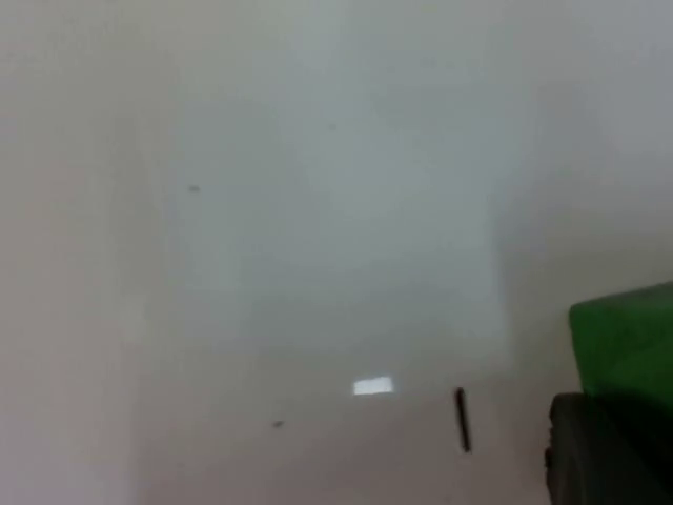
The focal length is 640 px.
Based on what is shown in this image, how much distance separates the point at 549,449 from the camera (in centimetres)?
12.1

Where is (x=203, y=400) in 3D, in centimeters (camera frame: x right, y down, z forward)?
(-2.5, 2.5, 11.7)

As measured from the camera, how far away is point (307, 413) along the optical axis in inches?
4.82

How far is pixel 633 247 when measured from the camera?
0.479 ft

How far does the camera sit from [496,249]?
0.448 ft

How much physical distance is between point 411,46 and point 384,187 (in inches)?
1.20

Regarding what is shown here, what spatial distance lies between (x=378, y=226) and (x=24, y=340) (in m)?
0.07

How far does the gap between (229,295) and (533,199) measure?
68 millimetres

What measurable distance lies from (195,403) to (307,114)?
5.9 cm

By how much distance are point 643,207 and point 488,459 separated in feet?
0.22

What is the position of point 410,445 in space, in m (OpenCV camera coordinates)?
(0.014, 0.036, 0.128)

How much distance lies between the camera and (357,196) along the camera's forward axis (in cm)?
12.9

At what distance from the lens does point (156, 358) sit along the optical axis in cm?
11.6

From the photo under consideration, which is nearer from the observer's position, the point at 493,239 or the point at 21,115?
the point at 21,115

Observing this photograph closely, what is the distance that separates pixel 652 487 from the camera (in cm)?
8.5

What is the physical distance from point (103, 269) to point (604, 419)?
3.46 inches

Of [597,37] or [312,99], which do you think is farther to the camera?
[597,37]

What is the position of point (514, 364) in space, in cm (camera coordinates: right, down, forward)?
(3.6, 2.1, 13.5)

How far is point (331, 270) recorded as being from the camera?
0.414 feet

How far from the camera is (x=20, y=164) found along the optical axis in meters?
0.11
